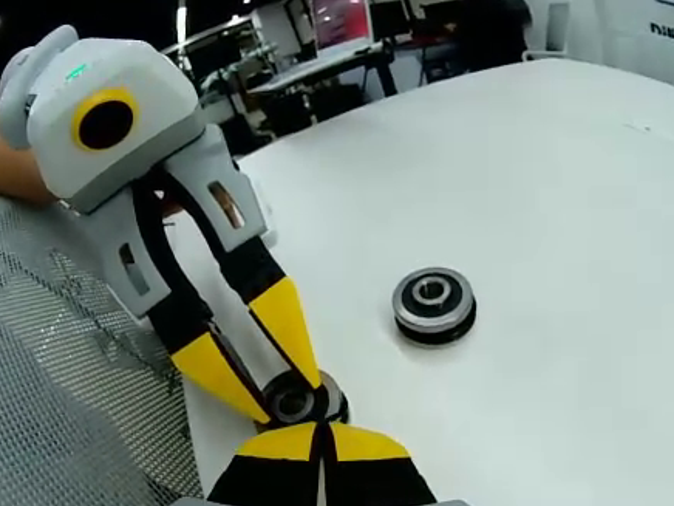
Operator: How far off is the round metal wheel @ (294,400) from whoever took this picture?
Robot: 5.3 inches
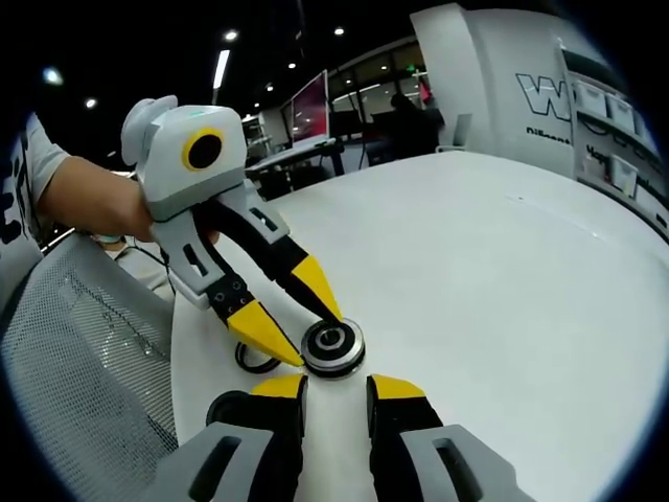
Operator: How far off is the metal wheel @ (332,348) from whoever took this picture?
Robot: 5.1 inches
